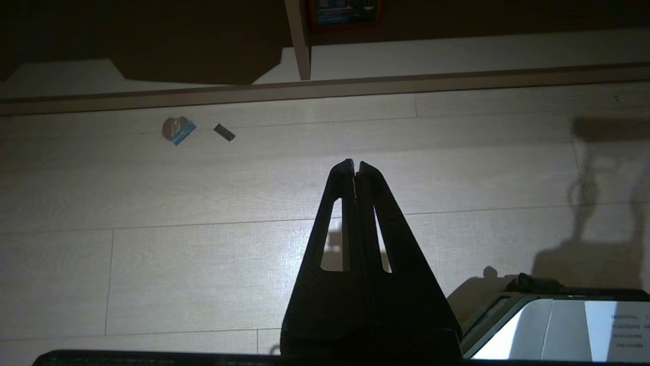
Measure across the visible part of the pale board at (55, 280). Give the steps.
Real span ≈ 19.6 cm
Edges: (54, 233), (57, 336)
Span in pixels = √((57 − 54)² + (336 − 233)²) = 103 px
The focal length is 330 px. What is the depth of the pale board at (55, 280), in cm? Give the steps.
Distance from the camera = focal length × real span / span in pixels = 330 × 19.6 / 103 = 62.8 cm
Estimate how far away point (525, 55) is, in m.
0.62
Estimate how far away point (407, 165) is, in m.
0.66
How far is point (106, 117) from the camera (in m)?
0.70
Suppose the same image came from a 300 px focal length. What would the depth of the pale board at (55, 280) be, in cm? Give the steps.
Distance from the camera = focal length × real span / span in pixels = 300 × 19.6 / 103 = 57.1 cm
